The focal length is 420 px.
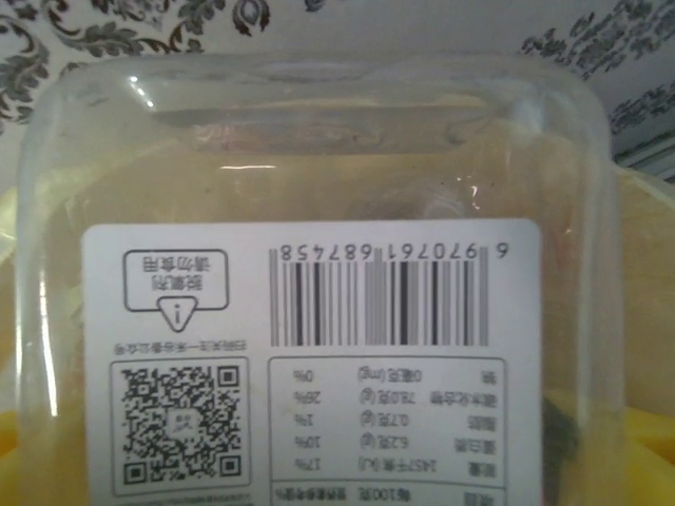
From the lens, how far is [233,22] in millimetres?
141

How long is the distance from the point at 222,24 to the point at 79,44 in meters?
0.04

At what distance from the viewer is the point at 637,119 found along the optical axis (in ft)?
1.34

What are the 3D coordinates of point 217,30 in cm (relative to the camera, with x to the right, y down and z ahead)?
(-3.9, -7.8, 14.1)

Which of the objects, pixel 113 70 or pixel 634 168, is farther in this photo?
pixel 634 168

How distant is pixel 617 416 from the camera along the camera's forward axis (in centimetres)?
7.5

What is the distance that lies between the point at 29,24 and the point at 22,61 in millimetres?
13

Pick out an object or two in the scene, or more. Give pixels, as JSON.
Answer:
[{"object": "clear plastic bottle", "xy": [316, 211]}]

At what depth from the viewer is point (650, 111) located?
40.3 cm

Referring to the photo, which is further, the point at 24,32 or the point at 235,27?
the point at 235,27

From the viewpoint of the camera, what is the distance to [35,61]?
12.5 cm

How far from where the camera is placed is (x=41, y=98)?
0.13m

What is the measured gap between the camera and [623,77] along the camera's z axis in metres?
0.31

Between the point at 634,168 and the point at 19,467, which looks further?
the point at 634,168

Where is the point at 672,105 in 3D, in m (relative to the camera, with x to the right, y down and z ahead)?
(0.348, -0.153, 0.418)

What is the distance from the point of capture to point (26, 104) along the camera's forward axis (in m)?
0.14

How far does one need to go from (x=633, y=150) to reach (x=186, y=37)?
0.54 metres

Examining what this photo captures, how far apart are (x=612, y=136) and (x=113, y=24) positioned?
1.531ft
